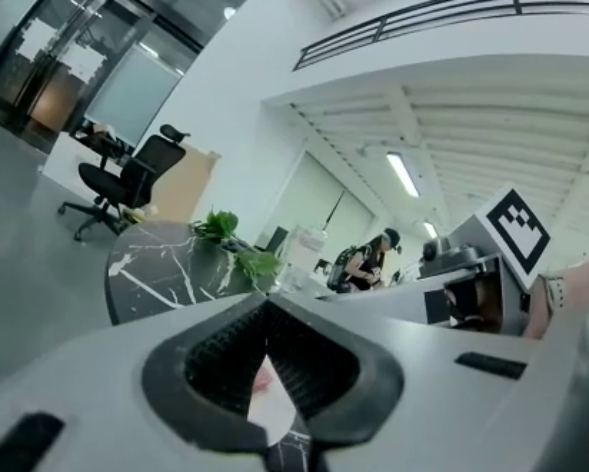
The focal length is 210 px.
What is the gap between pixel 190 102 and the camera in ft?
7.448

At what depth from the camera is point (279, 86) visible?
268.1 cm

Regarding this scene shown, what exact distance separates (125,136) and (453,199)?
5.315 m

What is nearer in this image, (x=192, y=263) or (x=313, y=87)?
(x=192, y=263)

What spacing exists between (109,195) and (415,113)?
3106 mm

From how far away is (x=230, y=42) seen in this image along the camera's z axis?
7.166 feet

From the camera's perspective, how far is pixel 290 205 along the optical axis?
4.047m

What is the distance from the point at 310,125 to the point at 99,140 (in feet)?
10.557

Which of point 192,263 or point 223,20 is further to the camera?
point 223,20

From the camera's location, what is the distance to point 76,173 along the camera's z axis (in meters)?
1.479

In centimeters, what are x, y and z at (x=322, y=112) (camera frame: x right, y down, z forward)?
(47.1, -185.6, 294.2)

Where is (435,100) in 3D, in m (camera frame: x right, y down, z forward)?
(1.482, -1.274, 1.746)

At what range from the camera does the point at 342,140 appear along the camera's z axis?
3520 mm

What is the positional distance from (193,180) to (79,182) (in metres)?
1.415

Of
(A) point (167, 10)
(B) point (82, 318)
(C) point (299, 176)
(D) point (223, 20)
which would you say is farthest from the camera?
(C) point (299, 176)

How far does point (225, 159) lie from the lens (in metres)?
2.868

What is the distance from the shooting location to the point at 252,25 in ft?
7.272

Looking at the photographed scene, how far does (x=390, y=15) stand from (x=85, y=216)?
158.55 inches

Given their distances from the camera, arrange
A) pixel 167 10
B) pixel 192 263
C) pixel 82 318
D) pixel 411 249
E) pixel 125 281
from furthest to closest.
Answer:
1. pixel 411 249
2. pixel 167 10
3. pixel 82 318
4. pixel 192 263
5. pixel 125 281

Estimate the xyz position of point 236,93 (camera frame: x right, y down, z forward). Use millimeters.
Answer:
(-799, -2016, 2562)

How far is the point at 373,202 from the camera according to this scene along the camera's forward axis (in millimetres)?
5362

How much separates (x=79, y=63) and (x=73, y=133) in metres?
0.958
